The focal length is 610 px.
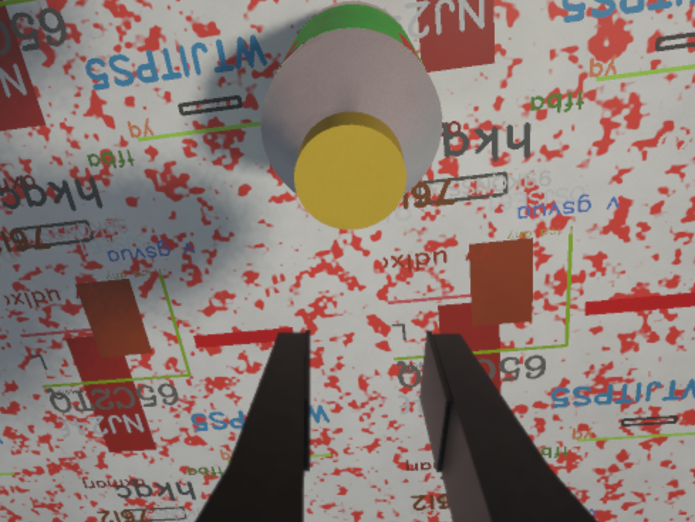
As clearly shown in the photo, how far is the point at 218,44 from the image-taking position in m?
0.29

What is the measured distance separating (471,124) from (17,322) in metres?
0.30

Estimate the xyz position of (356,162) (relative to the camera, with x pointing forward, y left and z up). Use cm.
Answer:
(16.1, -0.2, 2.6)

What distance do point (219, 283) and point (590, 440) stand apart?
25.9cm

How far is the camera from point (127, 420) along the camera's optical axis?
412 millimetres

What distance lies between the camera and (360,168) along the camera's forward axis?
0.16m

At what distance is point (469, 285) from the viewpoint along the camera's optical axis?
35.9 cm

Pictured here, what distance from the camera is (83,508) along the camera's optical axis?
0.46 m

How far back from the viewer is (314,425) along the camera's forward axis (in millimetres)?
412

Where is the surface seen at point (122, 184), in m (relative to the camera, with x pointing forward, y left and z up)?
(0.330, 0.125, 0.043)

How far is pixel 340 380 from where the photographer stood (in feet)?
1.29

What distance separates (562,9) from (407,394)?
23.9 centimetres

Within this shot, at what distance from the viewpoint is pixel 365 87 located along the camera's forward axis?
17.8 centimetres

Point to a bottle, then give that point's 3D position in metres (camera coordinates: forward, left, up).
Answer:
(351, 142), at (0.158, -0.001, 0.031)
